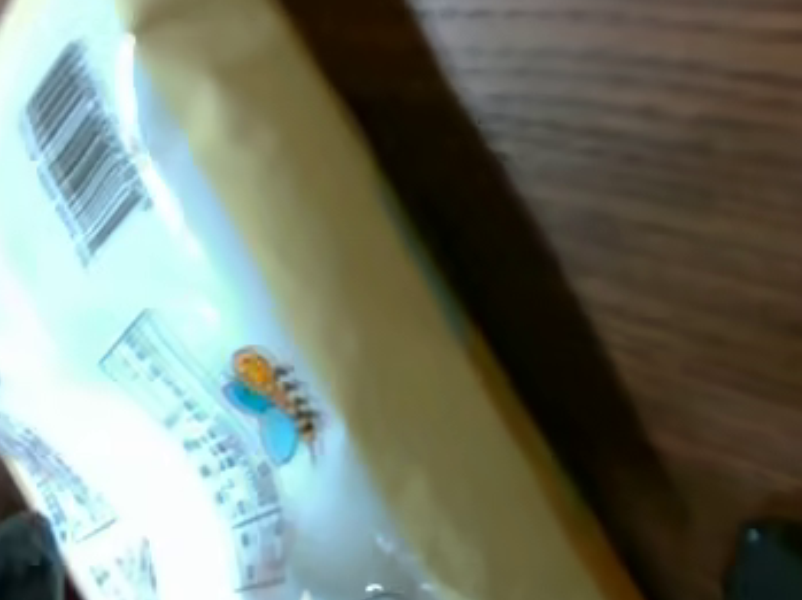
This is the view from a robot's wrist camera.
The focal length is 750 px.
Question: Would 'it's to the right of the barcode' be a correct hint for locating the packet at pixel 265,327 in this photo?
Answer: Yes.

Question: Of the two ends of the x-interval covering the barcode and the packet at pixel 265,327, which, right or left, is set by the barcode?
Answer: Left.

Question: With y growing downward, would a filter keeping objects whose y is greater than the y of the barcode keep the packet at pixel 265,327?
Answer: Yes.

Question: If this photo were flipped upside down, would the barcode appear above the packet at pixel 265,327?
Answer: No.

